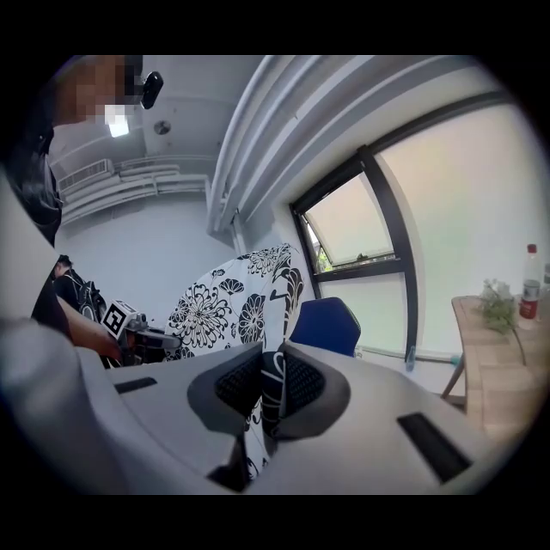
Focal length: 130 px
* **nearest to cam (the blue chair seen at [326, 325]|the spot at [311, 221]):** the blue chair seen at [326, 325]
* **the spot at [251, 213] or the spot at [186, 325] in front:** the spot at [186, 325]
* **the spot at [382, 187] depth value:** 0.550 m
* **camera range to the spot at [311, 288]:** 1.242 m
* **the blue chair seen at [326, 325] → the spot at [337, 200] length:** 0.963 m
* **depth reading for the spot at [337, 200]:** 0.933 m
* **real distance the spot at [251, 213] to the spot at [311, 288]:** 1.054 m
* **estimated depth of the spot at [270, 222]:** 1.182 m
